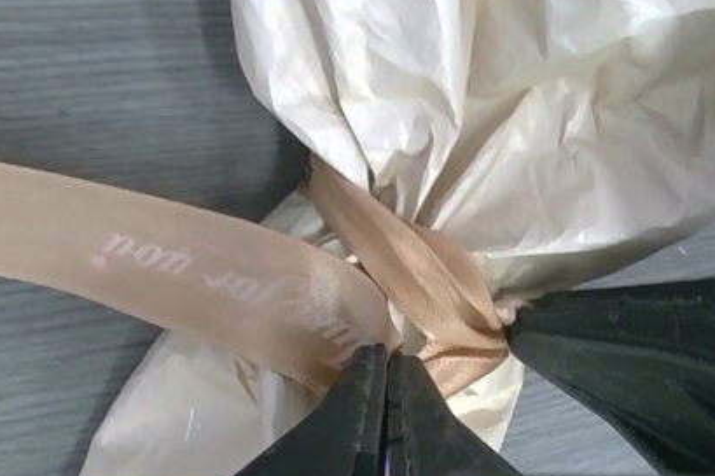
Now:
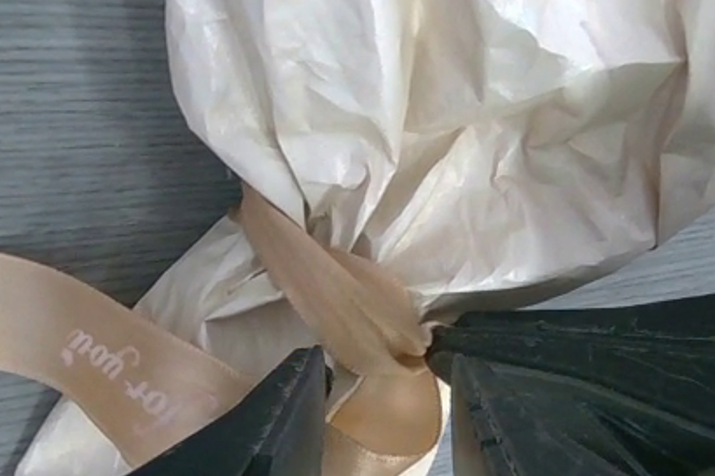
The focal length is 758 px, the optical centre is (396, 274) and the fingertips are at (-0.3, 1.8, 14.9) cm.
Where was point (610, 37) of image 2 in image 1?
out of view
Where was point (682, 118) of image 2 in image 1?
out of view
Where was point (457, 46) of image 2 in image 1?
[518, 0]
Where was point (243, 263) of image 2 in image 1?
[312, 231]
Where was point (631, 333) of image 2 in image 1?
out of view
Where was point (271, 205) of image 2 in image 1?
[337, 173]
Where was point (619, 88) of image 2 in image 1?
[691, 37]
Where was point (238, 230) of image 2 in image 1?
[306, 201]
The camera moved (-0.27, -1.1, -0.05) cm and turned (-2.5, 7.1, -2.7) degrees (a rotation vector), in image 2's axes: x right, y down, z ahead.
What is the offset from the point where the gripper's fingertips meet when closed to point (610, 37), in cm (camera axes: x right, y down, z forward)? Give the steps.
Match in image 1: out of view, so can't triangulate
Depth by eye ~ 13.2 cm
Right of the camera = (x - centre x) * depth / focal length = (610 - 396) * 13.2 / 758 = 3.7 cm
Down from the camera = (y - centre y) * depth / focal length = (37 - 274) * 13.2 / 758 = -4.1 cm
From the fingertips = (right, down, depth) - fingertips = (3.7, -4.1, 13.2) - (-0.3, 1.8, 14.9) = (4.0, -5.9, -1.7) cm
Between the fingers? no
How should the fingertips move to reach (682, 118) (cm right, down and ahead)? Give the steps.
Match in image 1: out of view, so can't triangulate
Depth by eye ~ 14.5 cm
Right of the camera = (x - centre x) * depth / focal length = (682 - 396) * 14.5 / 758 = 5.5 cm
Down from the camera = (y - centre y) * depth / focal length = (118 - 274) * 14.5 / 758 = -3.0 cm
From the fingertips = (right, down, depth) - fingertips = (5.5, -3.0, 14.5) - (-0.3, 1.8, 14.9) = (5.8, -4.8, -0.4) cm
Between the fingers? no
